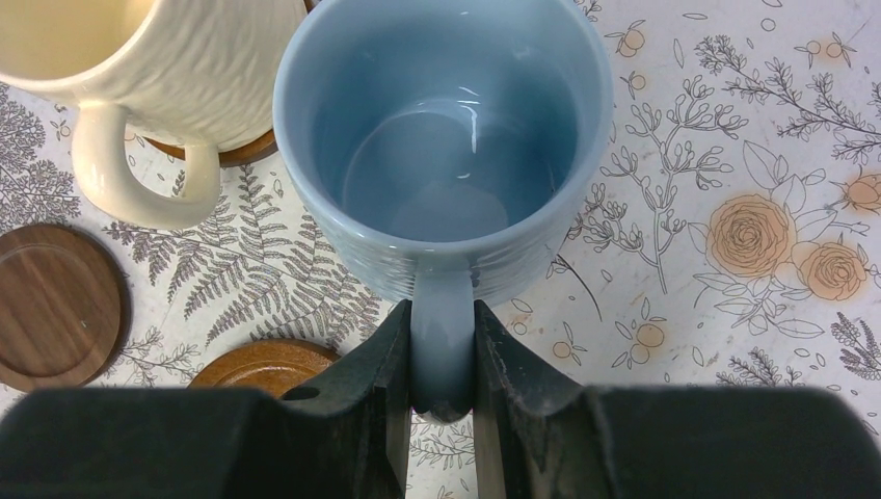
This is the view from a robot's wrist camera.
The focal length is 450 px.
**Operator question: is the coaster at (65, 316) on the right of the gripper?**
No.

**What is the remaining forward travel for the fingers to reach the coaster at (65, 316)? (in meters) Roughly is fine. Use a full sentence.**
Along the gripper's pointing direction, the coaster at (65, 316) lies ahead of the fingertips by 0.04 m.

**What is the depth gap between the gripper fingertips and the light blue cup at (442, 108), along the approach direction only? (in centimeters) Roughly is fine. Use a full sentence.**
The forward offset of the light blue cup at (442, 108) from the gripper's fingertips along the gripper's pointing direction is 7 cm.

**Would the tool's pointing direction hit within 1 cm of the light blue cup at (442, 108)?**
No.

